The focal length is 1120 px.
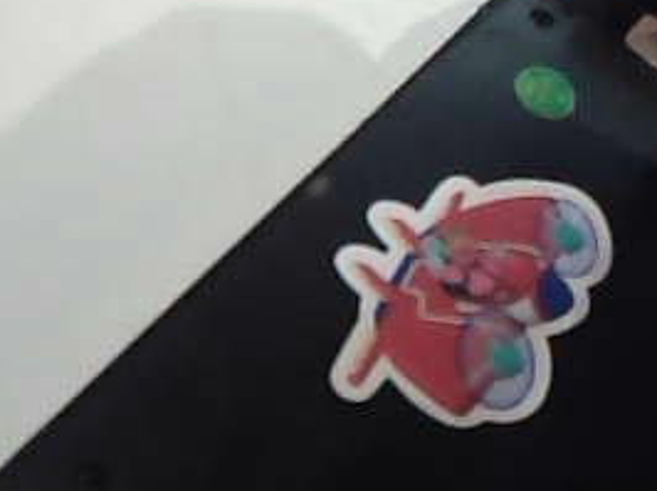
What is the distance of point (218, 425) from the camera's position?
0.138 metres

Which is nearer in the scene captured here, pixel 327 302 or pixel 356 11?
pixel 327 302

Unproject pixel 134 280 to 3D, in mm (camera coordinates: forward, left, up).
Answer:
(170, 29, -5)

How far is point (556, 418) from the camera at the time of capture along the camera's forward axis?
0.150 metres

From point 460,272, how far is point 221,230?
42mm

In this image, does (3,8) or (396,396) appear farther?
(3,8)

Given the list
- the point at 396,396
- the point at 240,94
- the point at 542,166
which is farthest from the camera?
the point at 240,94

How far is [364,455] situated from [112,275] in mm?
52

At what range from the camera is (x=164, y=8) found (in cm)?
19.3

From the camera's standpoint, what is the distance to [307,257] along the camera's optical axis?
0.501 ft

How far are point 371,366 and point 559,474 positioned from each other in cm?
2.8

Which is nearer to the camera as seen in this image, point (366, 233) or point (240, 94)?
point (366, 233)

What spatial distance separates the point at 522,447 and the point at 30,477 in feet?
0.203

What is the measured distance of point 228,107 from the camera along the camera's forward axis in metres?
0.189

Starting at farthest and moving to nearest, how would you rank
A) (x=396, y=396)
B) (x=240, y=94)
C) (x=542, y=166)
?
(x=240, y=94)
(x=542, y=166)
(x=396, y=396)

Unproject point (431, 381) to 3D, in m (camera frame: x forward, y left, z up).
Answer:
(0.148, -0.013, -0.018)

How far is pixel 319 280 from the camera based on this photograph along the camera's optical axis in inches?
5.97

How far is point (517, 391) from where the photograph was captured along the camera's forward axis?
0.151m

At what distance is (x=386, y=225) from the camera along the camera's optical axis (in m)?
0.158

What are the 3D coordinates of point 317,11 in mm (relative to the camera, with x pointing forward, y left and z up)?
(204, 2, 43)

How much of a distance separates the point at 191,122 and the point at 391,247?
4.7 centimetres

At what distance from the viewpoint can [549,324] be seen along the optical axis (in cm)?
15.7

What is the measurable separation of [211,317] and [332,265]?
19mm
